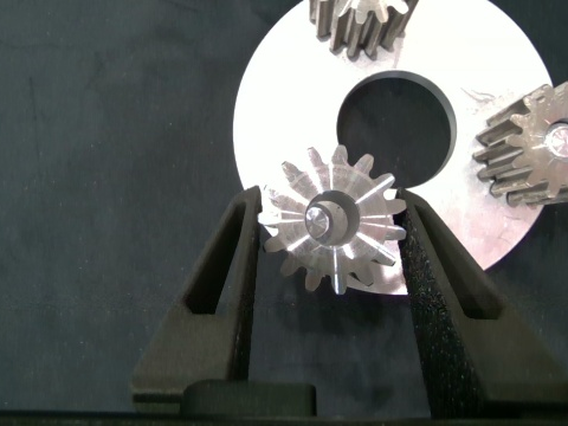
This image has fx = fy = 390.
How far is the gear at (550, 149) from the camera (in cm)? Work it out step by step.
Physical span ≈ 4.0 cm
Edges: (541, 88), (559, 202)
Span in the image = √((559 - 541)² + (202 - 88)²) = 115 px
Distance from the camera = focal length × physical span / span in the image = 390 × 4.0 / 115 = 13.6 cm
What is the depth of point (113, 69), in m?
0.170
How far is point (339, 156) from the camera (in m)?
0.110
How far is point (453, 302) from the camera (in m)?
0.080
